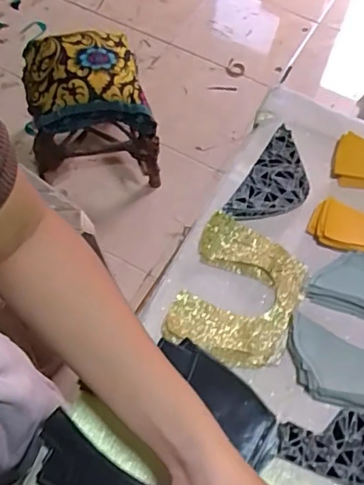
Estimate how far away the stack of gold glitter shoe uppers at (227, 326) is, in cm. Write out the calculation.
Edges: (267, 238), (214, 357)
Actual size: about 14.3 cm
Size in pixels = sqrt((267 - 214)^2 + (357 - 238)^2) = 130 px
Focal length: about 540 px
Depth = focal length * actual size / size in pixels = 540 * 14.3 / 130 = 59.4 cm
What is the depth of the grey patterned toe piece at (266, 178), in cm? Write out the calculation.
Edges: (289, 130), (230, 215)
Actual size: about 12.6 cm
Size in pixels = sqrt((289 - 230)^2 + (215 - 130)^2) = 103 px
Depth = focal length * actual size / size in pixels = 540 * 12.6 / 103 = 66.1 cm
